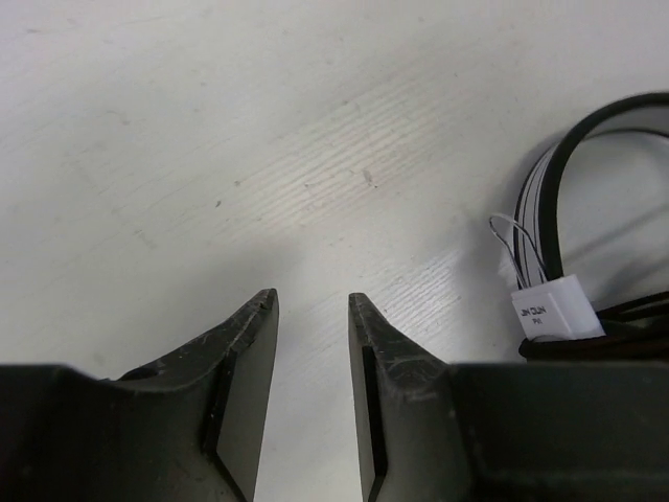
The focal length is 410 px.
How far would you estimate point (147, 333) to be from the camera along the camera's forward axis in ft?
0.711

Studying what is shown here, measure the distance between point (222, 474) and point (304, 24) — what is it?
225mm

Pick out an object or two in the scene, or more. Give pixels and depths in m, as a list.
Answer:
- headband [549,178]: 0.206 m

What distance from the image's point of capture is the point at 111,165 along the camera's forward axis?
214 millimetres

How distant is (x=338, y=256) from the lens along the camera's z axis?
22.9cm

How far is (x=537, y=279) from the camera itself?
0.202 metres

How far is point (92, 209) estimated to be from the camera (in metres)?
0.213

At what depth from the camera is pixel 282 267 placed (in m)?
0.225

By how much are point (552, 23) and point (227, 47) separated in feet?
0.630

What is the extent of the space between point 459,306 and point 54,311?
8.65 inches

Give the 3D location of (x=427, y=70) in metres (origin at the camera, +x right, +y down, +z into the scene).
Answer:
(0.057, -0.106, 0.234)

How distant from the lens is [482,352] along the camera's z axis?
239 mm

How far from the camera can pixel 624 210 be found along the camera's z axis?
250 mm

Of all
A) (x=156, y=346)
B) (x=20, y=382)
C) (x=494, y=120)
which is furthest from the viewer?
(x=494, y=120)

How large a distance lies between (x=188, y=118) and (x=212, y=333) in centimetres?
15.5

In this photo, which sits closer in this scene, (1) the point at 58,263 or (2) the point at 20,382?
(2) the point at 20,382

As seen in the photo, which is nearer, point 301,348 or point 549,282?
point 549,282

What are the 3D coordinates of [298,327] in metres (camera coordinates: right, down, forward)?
(-0.016, 0.040, 0.226)
